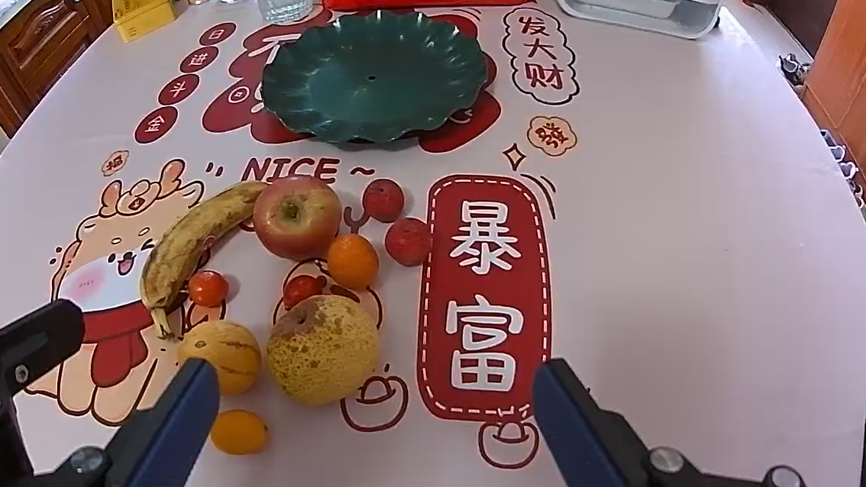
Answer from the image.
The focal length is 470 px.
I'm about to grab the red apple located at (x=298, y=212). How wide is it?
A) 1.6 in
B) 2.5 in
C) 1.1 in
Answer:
B) 2.5 in
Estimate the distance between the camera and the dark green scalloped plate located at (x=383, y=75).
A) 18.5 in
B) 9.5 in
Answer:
A) 18.5 in
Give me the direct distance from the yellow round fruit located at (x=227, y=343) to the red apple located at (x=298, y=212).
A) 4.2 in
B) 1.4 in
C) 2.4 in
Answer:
A) 4.2 in
